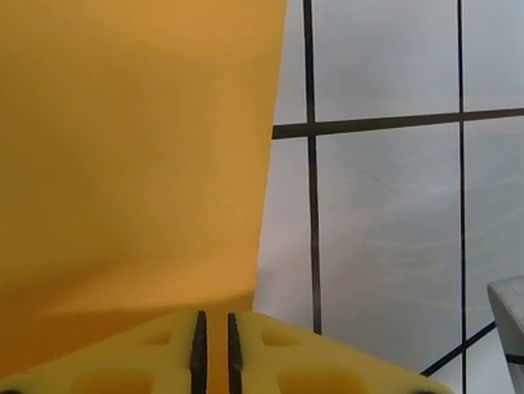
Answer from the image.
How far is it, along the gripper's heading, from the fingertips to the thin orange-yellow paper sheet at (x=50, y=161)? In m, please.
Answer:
0.021
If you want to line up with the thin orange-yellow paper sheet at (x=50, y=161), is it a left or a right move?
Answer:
left
